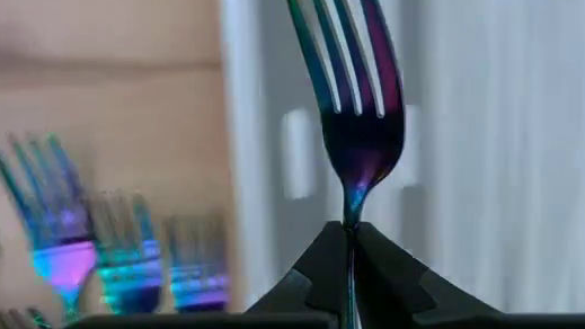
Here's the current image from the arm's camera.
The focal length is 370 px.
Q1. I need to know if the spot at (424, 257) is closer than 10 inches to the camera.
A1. yes

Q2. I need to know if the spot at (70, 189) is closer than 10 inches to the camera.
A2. yes

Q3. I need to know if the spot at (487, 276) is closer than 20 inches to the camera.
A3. yes

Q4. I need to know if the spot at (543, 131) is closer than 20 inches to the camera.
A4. yes

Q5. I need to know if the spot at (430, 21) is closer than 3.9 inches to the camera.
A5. no

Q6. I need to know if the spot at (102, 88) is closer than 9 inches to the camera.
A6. yes

